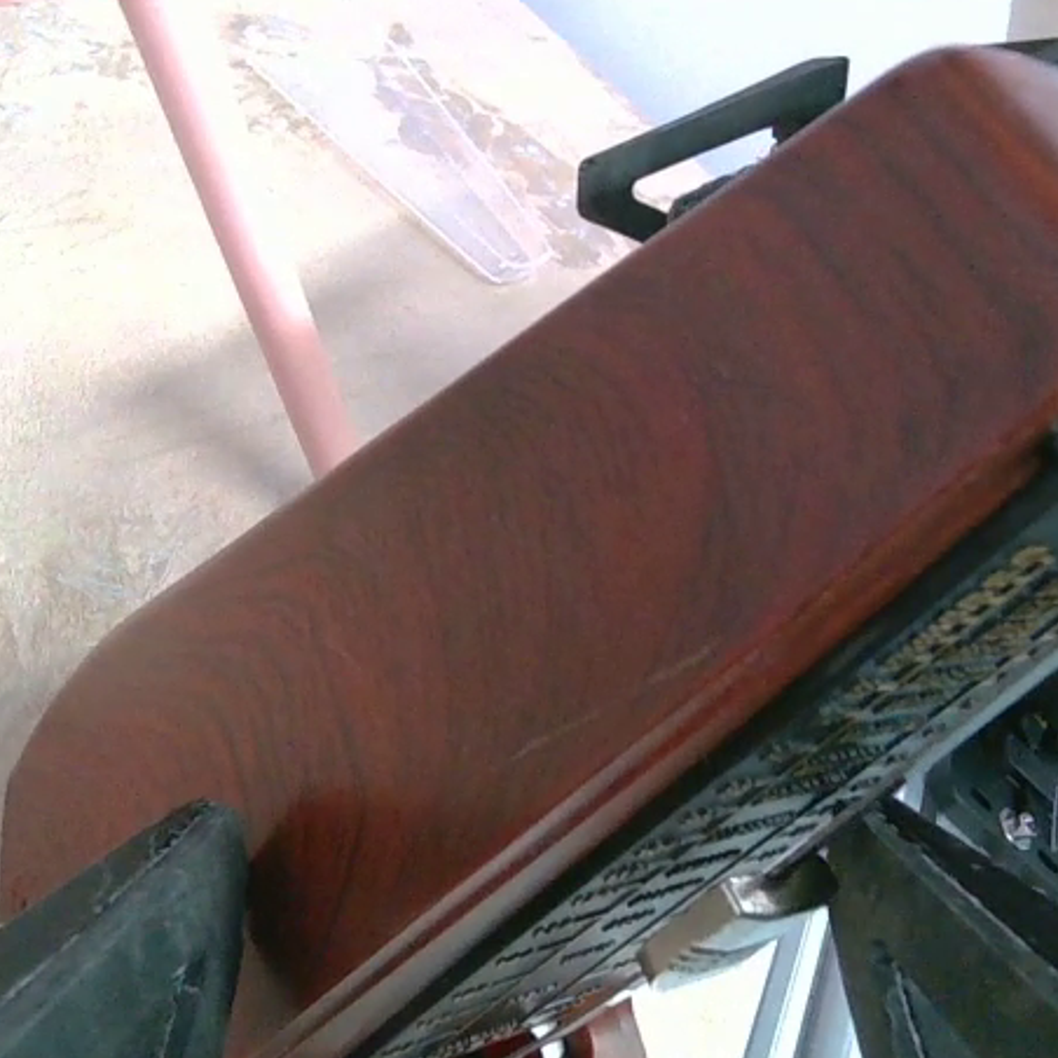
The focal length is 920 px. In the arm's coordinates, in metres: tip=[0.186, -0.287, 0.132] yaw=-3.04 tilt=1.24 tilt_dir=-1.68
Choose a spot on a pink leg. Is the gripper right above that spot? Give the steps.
Pink leg: at (179, 47)
Spot straight below the gripper: (535, 853)
Gap right in the image ≈ -0.069 m
Gap up in the image ≈ 0.125 m
Image right, in the arm's axes = (cos(yaw), sin(yaw)) = (cos(-3.04), sin(-3.04)) = (-0.995, -0.101)
Image up, in the arm's axes = (-sin(yaw), cos(yaw)) = (0.101, -0.995)
Move = gap right × image right + gap up × image up = -0.069 × (-0.995, -0.101) + 0.125 × (0.101, -0.995) = (0.081, -0.117) m
Goal = tip + move = (0.186, -0.287) + (0.081, -0.117) = (0.267, -0.404) m
Length of the move = √(0.081² + (-0.117)²) = 0.142 m
Lined up (within 0.02 m)? 0.142 ≥ 0.02, so no
